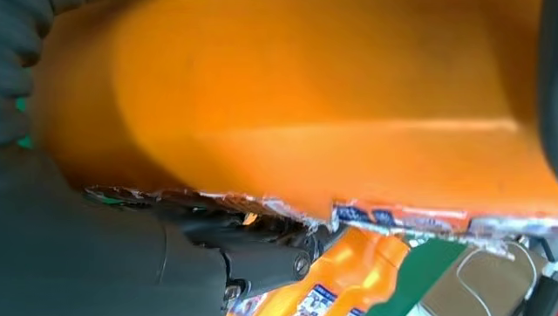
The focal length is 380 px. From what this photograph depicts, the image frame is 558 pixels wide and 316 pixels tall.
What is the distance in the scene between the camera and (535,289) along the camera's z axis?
668 mm

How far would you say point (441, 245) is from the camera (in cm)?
63.4

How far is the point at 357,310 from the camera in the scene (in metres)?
0.40

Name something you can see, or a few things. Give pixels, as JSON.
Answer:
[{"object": "bottle", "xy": [305, 106]}]

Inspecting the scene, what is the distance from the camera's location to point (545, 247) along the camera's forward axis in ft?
2.30

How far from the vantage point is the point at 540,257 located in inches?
27.16

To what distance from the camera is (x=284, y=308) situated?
32.5cm

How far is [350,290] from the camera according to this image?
372 millimetres
